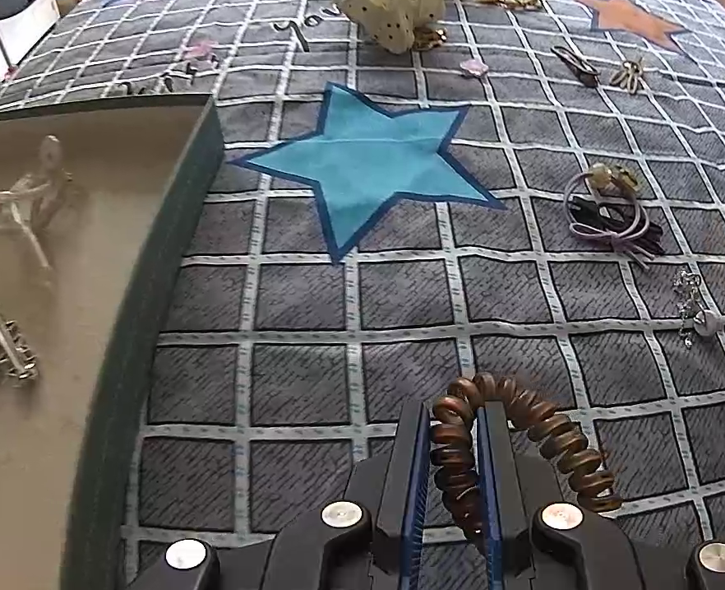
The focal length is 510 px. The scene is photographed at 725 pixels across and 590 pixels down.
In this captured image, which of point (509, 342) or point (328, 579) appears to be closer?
point (328, 579)

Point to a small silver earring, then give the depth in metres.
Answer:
(695, 313), 0.202 metres

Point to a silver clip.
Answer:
[9, 358]

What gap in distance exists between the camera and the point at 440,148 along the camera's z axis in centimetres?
26.0

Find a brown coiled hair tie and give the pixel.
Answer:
[548, 439]

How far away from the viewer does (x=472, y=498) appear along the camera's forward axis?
116mm

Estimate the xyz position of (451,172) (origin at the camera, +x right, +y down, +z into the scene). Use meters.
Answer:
(0.045, -0.063, 0.252)

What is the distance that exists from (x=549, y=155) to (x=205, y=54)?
0.806 ft

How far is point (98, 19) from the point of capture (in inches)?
14.95

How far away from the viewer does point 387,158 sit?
0.257 meters

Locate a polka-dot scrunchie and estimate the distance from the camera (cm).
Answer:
(396,9), 29.5 cm

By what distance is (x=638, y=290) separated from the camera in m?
0.210

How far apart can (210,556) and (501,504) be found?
0.165ft

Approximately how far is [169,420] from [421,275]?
11.9cm

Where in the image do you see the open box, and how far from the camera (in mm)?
[152, 283], 187 mm

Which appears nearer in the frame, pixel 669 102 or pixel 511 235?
pixel 511 235

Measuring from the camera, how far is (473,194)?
0.242 meters

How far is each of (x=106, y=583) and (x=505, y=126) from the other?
0.292 metres

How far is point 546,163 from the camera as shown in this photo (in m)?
0.255

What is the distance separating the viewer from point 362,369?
191 millimetres

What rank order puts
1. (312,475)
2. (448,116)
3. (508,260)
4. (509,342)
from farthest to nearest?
(448,116), (508,260), (509,342), (312,475)

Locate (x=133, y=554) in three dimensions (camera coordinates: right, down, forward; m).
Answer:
(-0.085, 0.090, 0.151)
